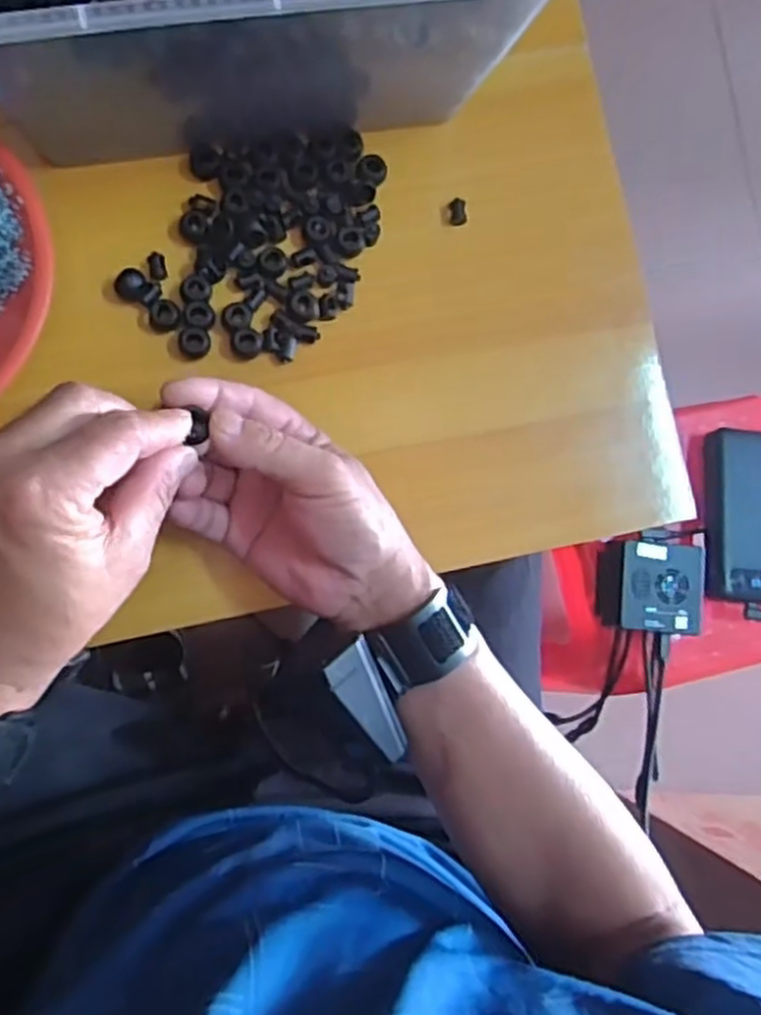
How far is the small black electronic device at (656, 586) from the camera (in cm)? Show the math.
Opposite edges: (595, 586), (704, 586)
True span ~ 9.7 cm
Apparent span = 704 - 595 = 109 px
Focal length ~ 780 px
Distance = focal length * true span / apparent span = 780 * 9.7 / 109 = 69.4 cm
